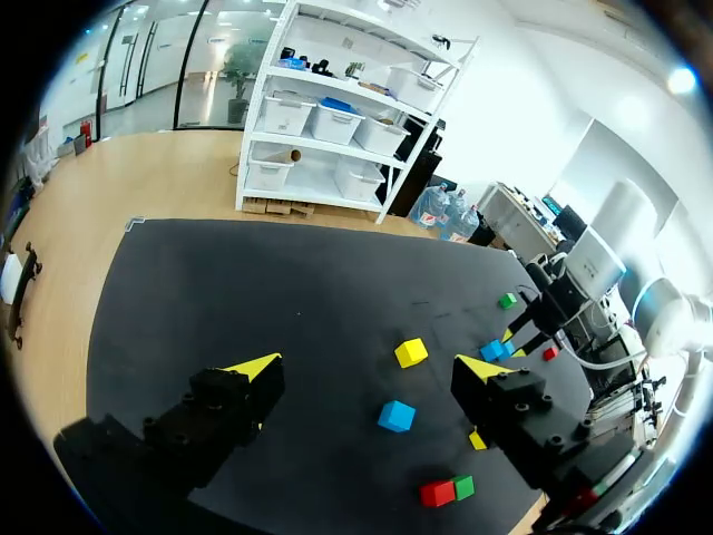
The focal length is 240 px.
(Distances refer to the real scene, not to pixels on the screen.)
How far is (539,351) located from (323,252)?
59.2 cm

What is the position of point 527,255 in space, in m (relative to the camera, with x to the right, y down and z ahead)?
(2.194, -0.229, 2.667)

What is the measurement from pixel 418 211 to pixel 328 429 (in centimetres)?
210.2

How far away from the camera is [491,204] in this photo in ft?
8.601

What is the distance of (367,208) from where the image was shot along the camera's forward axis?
1.746 m

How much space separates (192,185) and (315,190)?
996 mm

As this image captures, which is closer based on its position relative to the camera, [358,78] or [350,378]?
[350,378]

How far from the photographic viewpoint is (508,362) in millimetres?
401

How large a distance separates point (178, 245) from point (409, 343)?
377 millimetres

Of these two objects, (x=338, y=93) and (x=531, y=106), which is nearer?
(x=338, y=93)

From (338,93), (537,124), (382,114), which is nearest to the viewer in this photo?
(338,93)

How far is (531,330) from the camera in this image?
522 mm

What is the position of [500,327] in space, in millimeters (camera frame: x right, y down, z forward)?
(308, 126, 469)

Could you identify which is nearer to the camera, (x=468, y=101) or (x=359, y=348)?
(x=359, y=348)

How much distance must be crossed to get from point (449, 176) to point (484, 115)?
31.49 inches

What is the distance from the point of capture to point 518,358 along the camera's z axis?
422mm

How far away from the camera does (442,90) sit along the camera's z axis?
1.193 metres

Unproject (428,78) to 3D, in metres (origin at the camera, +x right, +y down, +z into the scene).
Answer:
(0.369, -1.169, 1.020)

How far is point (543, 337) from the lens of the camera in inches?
12.82

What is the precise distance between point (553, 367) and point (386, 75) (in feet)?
6.455

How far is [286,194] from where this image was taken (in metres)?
1.417

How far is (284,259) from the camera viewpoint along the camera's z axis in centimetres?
35.3

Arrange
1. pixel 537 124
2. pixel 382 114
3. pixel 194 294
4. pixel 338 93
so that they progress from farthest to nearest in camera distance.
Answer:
pixel 537 124
pixel 382 114
pixel 338 93
pixel 194 294
